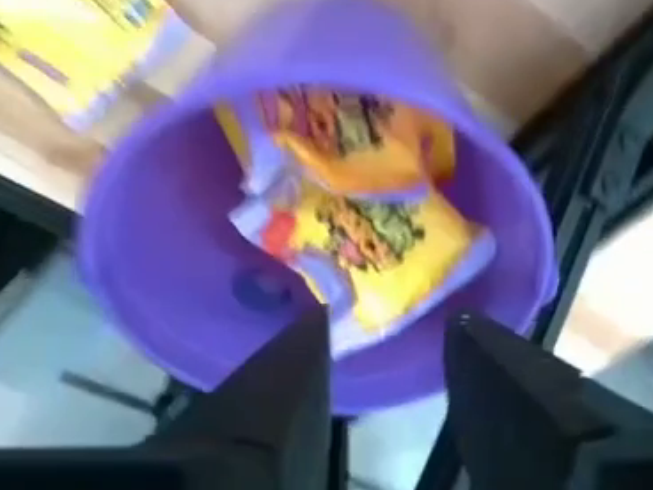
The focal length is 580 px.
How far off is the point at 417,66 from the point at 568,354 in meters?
0.270

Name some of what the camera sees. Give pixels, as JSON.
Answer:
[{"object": "purple cup", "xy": [472, 196]}]

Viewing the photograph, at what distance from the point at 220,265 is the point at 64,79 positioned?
0.110 m

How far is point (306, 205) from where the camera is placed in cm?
20.6

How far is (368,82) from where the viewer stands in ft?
0.447

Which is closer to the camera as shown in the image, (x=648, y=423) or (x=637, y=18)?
(x=648, y=423)

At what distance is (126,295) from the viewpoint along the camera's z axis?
0.662 ft

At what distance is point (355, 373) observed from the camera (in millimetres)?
227

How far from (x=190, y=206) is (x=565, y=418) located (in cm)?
19.2

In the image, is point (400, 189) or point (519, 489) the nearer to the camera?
point (519, 489)

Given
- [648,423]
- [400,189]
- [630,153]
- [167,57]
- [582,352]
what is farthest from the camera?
[582,352]

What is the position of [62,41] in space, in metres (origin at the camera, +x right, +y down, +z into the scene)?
(-0.110, -0.085, 0.242)

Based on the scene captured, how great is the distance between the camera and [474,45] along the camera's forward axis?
245 mm

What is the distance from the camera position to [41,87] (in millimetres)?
261

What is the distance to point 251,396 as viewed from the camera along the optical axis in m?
0.069

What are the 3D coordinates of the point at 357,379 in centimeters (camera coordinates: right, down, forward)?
(1.2, 5.2, 22.6)

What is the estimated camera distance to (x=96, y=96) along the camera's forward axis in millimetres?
263
